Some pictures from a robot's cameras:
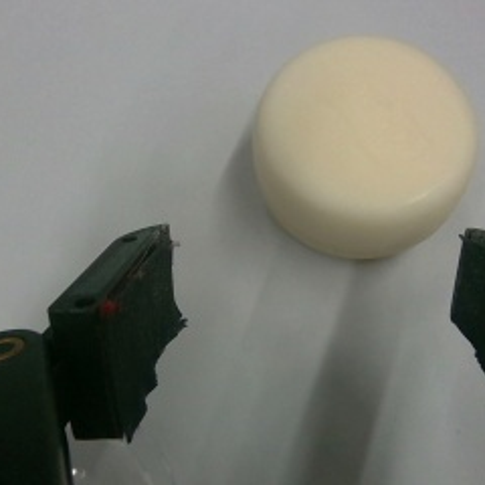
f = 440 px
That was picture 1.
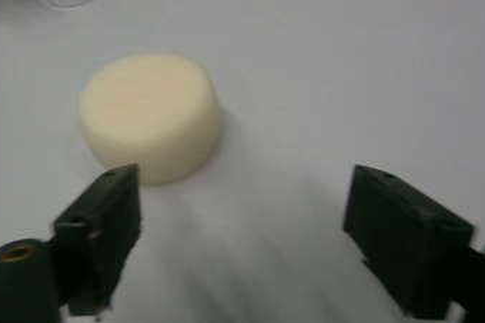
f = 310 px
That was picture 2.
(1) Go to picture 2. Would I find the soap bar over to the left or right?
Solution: Left
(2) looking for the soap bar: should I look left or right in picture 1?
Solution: Right
